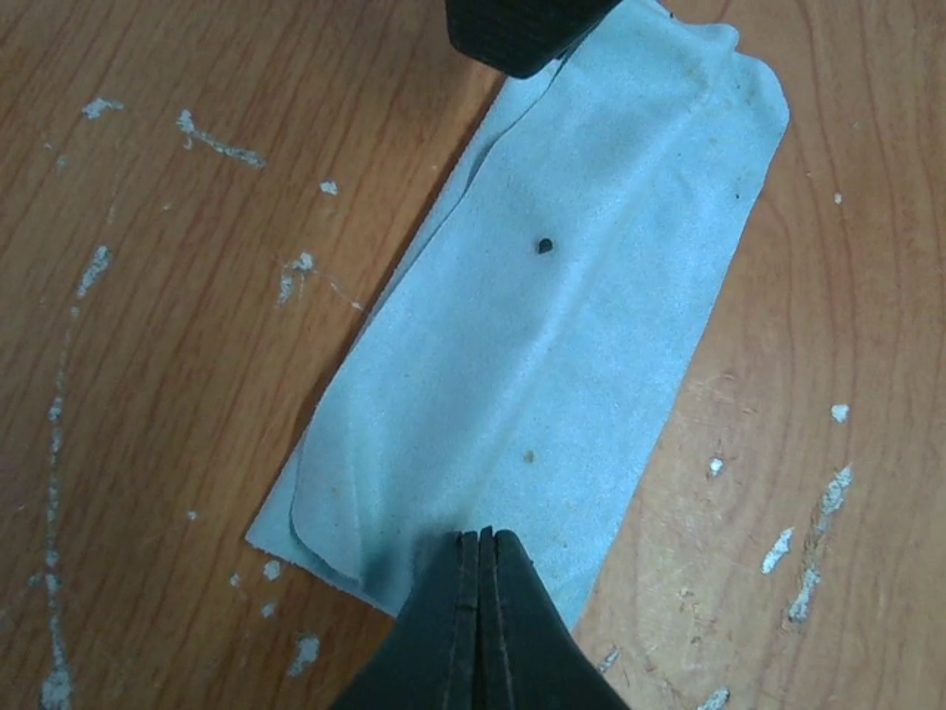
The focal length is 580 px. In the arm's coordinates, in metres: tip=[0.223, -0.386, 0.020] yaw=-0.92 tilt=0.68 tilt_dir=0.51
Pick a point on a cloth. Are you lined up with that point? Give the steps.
Cloth: at (500, 395)
Going straight down, the gripper lands at: (476, 568)
Error right in the picture ≈ 0.005 m
Error up in the picture ≈ 0.029 m
Picture right, in the arm's axes = (cos(yaw), sin(yaw)) = (cos(-0.92), sin(-0.92)) = (0.606, -0.796)
Picture up, in the arm's axes = (-sin(yaw), cos(yaw)) = (0.796, 0.606)
Move = error right · picture right + error up · picture up = 0.005 · (0.606, -0.796) + 0.029 · (0.796, 0.606) = (0.026, 0.014) m
Goal = tip + move = (0.223, -0.386) + (0.026, 0.014) = (0.249, -0.372) m
Distance to move = √(0.026² + 0.014²) = 0.030 m
Lined up (within 0.02 m)? 0.030 ≥ 0.02, so no
